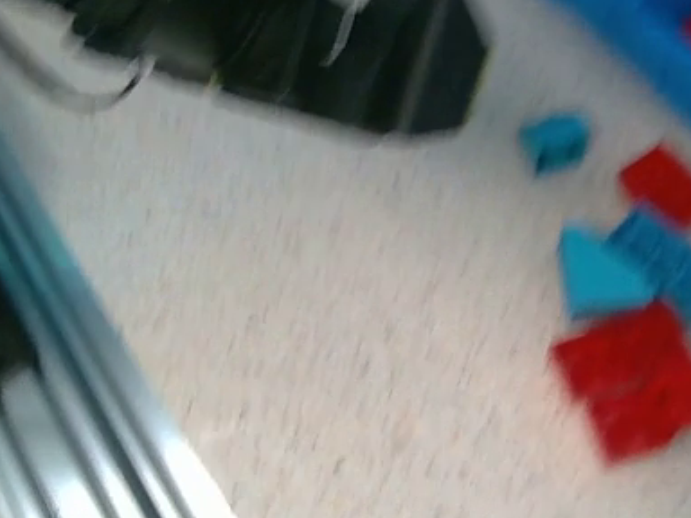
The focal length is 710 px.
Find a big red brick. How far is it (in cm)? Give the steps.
Location: (637, 375)
Opposite edges: (605, 320), (667, 444)
Apparent span = sqrt((667 - 605)**2 + (444 - 320)**2) = 139 px
True span ~ 6.8 cm
Distance from the camera = focal length * true span / apparent span = 710 * 6.8 / 139 = 34.7 cm
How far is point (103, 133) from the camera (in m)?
0.485
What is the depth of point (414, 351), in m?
0.396
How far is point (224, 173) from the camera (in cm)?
45.8
